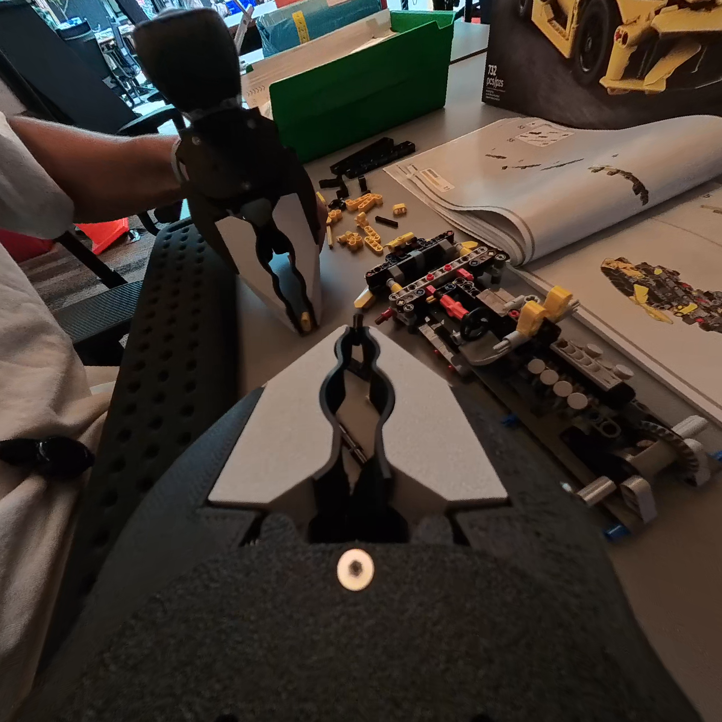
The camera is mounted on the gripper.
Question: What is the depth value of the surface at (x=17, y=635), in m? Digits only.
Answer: 0.150

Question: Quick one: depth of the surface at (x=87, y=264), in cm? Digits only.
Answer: 56.8

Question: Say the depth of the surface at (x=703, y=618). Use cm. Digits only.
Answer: 12.0

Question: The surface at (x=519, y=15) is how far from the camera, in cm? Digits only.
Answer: 36.8

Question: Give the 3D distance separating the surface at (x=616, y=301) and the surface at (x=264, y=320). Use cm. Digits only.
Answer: 27.6

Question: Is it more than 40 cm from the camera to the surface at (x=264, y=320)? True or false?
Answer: False.

